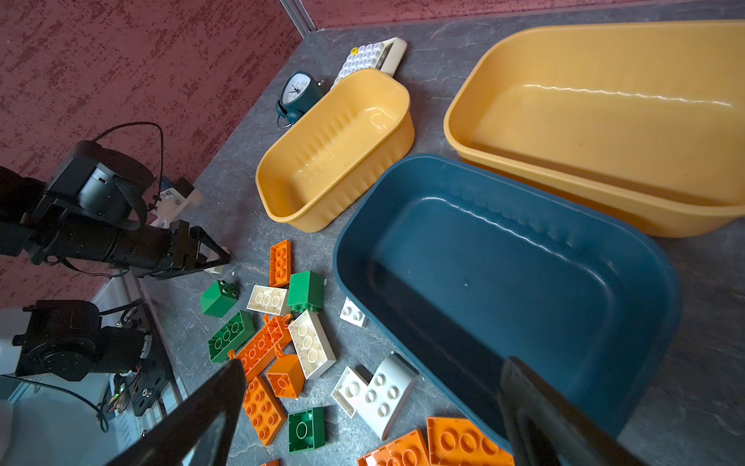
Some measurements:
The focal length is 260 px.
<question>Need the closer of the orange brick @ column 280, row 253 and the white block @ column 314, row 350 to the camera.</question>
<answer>The white block</answer>
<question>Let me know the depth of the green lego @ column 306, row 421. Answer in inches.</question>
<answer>10.6 in</answer>
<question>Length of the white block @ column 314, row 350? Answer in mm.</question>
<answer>68 mm</answer>
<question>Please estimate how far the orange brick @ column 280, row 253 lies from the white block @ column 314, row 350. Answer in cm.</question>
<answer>16.0 cm</answer>
